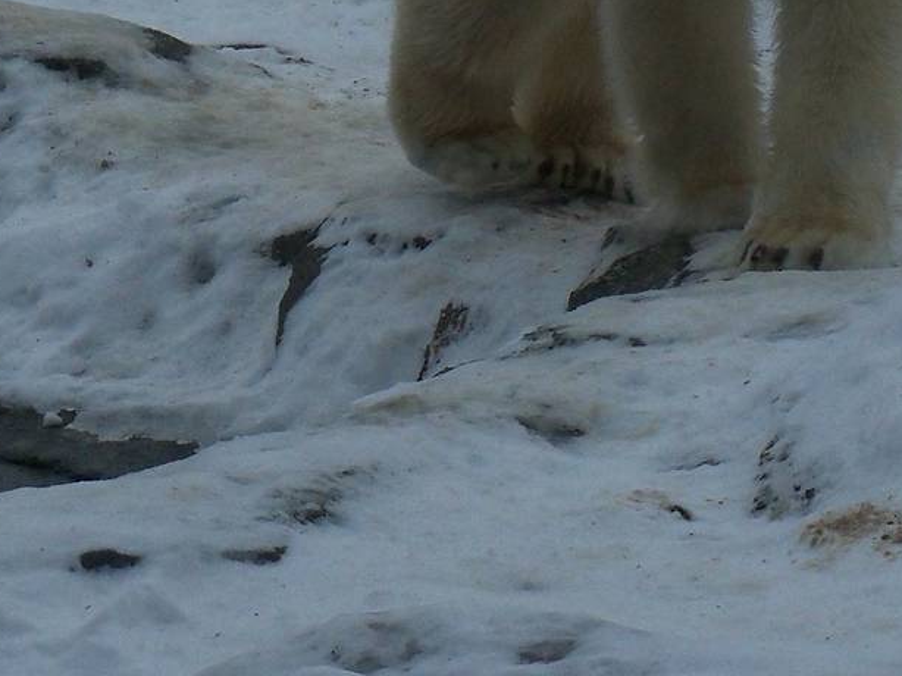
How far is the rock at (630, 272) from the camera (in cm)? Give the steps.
Edge pixels: (567, 293), (692, 265)
True span ≈ 19.3 cm
Apparent span = √((692 − 567)² + (293 − 265)²) = 128 px
Focal length ≈ 7200 px
Depth = focal length × true span ÷ apparent span = 7200 × 19.3 ÷ 128 = 1085.6 cm
